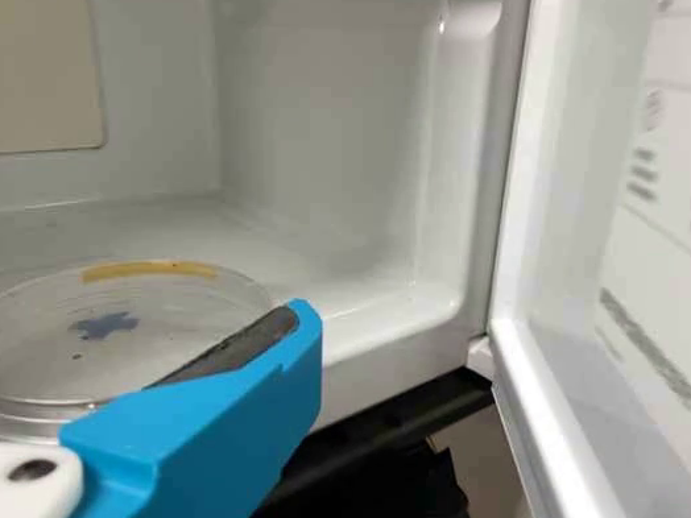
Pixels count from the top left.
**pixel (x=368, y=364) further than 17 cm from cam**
yes

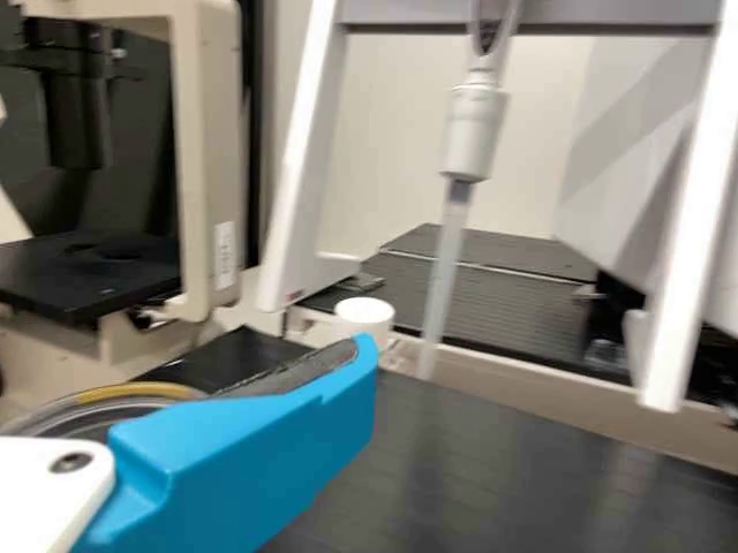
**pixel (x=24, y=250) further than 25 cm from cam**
yes

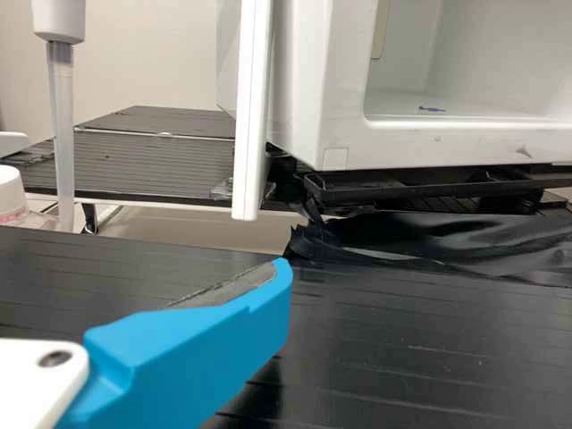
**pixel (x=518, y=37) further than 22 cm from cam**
yes

